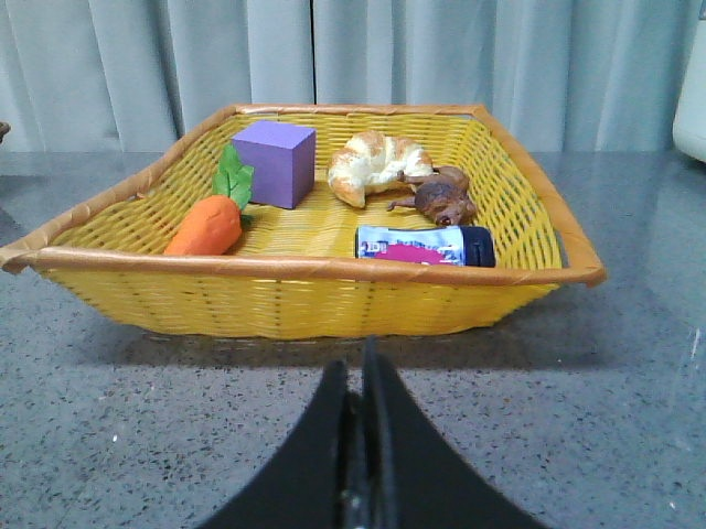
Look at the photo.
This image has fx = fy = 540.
### What's the end-to-end length of the croissant (cm)?
Around 9.3 centimeters long.

### The croissant — how wide is it in reality (cm)?
That'd be about 6.1 centimeters.

### depth of the toy carrot at pixel [210, 230]
Report lengths in cm.
Depth: 38.0 centimeters.

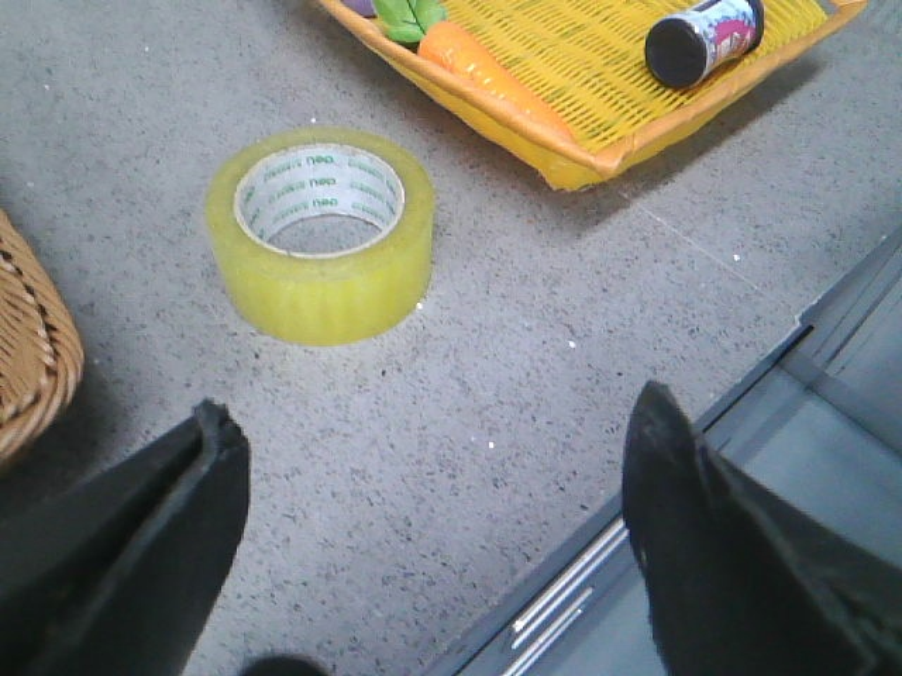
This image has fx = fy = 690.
### The yellow tape roll — how wide is it in reality (cm)?
That'd be about 10.1 centimeters.

### depth of the toy carrot
Report lengths in cm.
Depth: 43.7 centimeters.

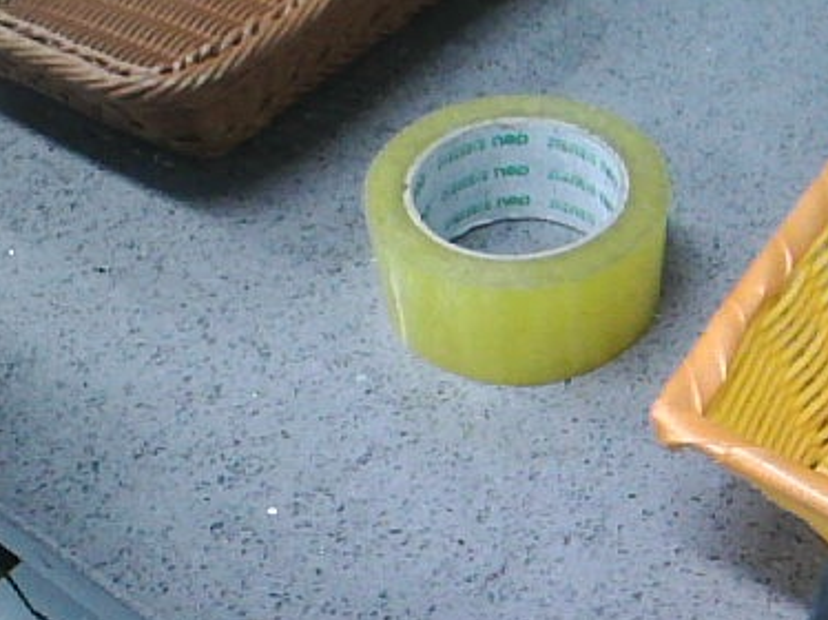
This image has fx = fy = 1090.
### The tape — how wide is it in reality (cm)?
That'd be about 10.2 centimeters.

### depth of the tape
Report lengths in cm.
Depth: 36.9 centimeters.

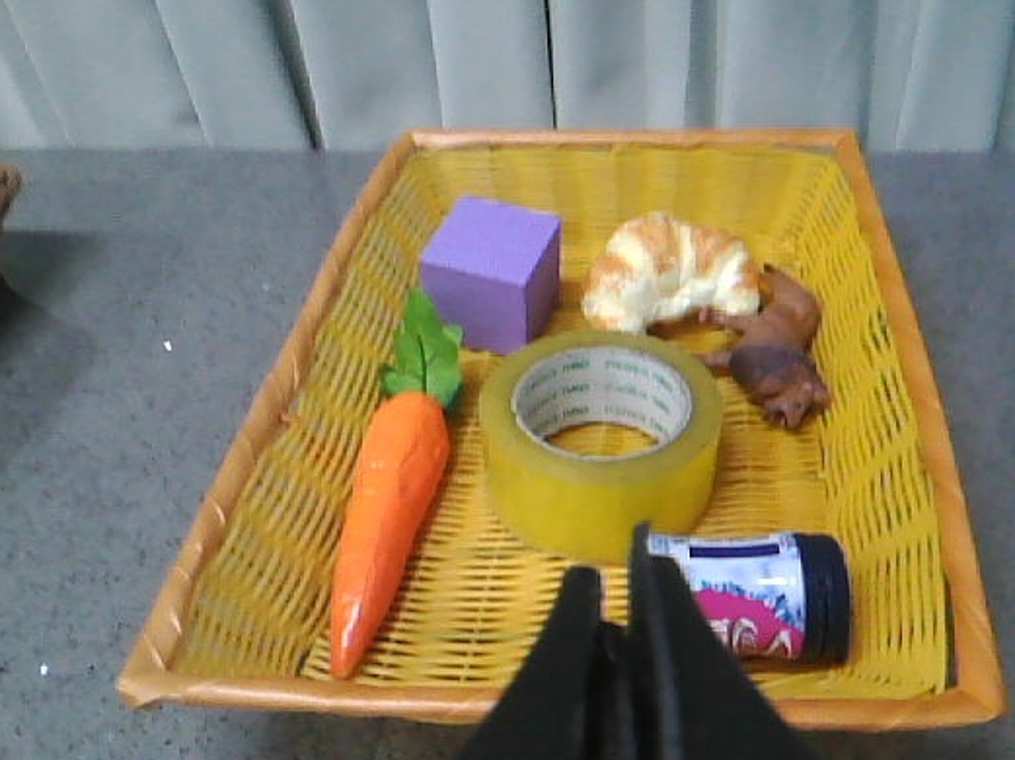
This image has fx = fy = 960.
### depth of the tape
Report lengths in cm.
Depth: 39.8 centimeters.

